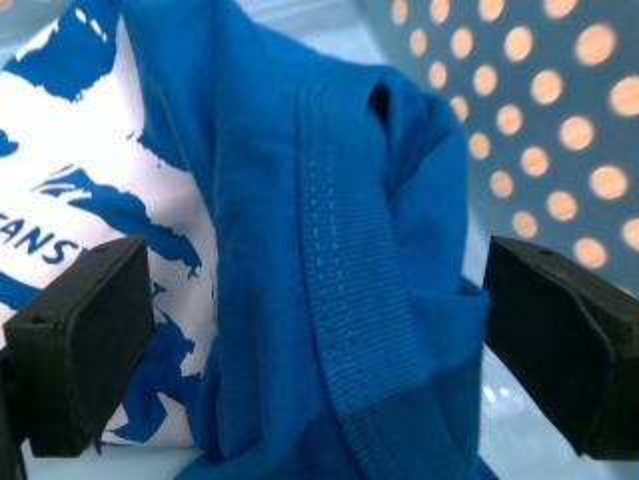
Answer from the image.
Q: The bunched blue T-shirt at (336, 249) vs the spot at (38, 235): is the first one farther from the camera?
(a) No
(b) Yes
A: a
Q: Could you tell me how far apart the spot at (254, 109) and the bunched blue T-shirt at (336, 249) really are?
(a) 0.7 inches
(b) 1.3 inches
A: b
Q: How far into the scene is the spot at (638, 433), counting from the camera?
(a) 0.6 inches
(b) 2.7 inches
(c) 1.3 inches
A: b
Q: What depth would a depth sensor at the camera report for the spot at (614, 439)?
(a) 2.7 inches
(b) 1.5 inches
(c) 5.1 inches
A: a
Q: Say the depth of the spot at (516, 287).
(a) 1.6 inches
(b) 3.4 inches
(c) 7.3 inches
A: b
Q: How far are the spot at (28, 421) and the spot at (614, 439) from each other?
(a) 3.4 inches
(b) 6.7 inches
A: a
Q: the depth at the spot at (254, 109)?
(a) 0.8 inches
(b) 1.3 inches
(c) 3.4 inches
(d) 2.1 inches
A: c
